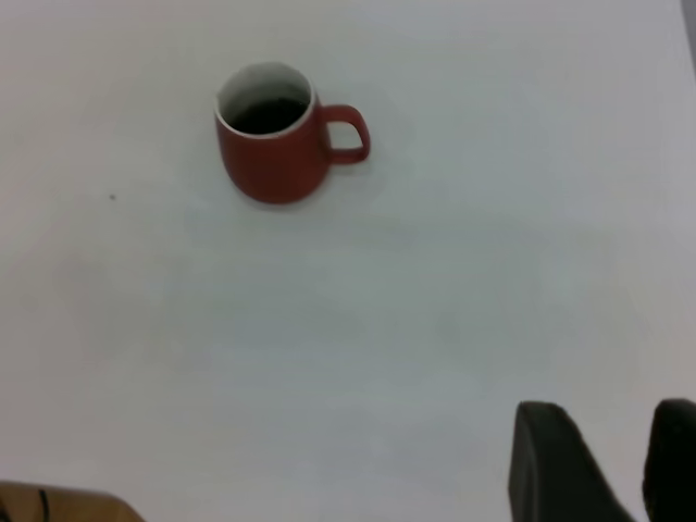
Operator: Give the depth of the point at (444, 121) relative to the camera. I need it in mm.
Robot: Around 615 millimeters
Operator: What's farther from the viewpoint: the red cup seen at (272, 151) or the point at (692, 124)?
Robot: The point at (692, 124)
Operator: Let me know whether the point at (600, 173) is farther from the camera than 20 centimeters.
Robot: Yes
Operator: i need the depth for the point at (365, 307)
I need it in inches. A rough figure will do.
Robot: Around 21 inches
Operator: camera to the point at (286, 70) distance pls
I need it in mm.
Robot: Around 536 millimeters
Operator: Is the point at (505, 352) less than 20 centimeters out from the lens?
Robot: No
